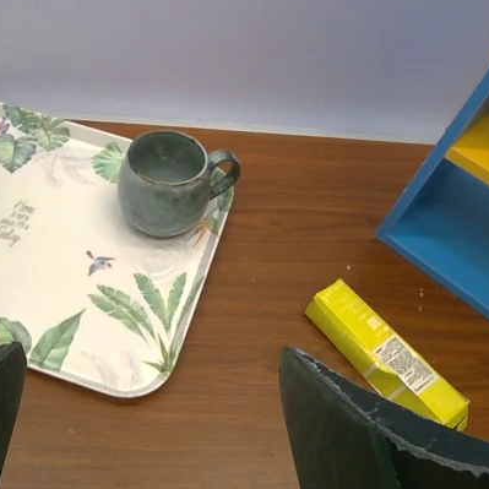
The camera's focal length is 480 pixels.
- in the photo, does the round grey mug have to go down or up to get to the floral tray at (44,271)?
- down
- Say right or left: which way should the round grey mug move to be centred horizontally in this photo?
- right
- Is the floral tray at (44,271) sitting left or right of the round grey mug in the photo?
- left
